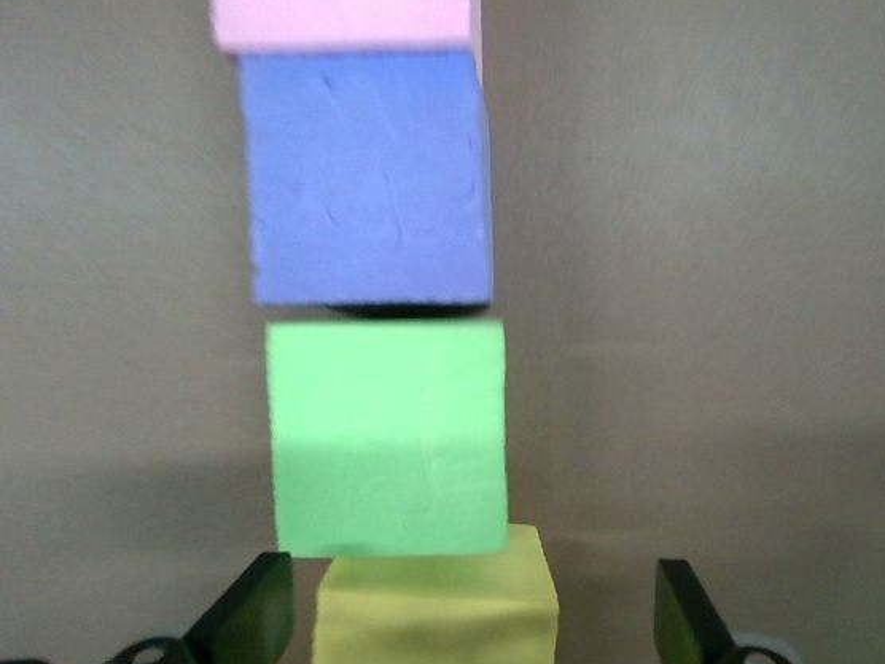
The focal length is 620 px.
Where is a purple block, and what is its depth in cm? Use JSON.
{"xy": [370, 182], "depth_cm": 14.2}
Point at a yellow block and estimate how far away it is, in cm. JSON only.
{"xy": [433, 644], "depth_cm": 14.9}
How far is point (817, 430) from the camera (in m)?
0.211
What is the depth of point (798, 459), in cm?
21.2
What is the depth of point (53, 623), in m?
0.219
